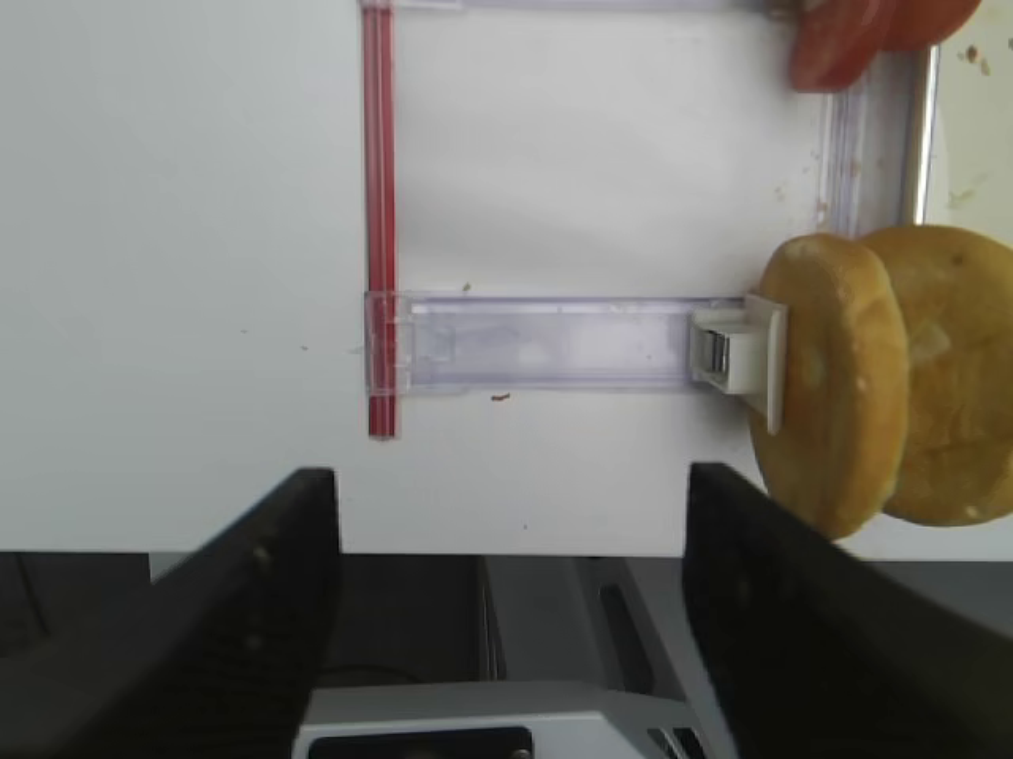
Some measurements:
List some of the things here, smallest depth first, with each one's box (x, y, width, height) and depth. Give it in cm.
- round brown bread: [750, 234, 159, 305]; 21.2 cm
- round brown bread: [863, 226, 150, 301]; 22.5 cm
- red plastic object: [790, 0, 106, 92]; 23.5 cm
- white plastic clip: [690, 294, 98, 141]; 24.8 cm
- red plastic object: [362, 8, 35, 432]; 27.1 cm
- clear plastic strip: [817, 73, 52, 164]; 28.0 cm
- clear plastic strip: [366, 293, 375, 104]; 29.0 cm

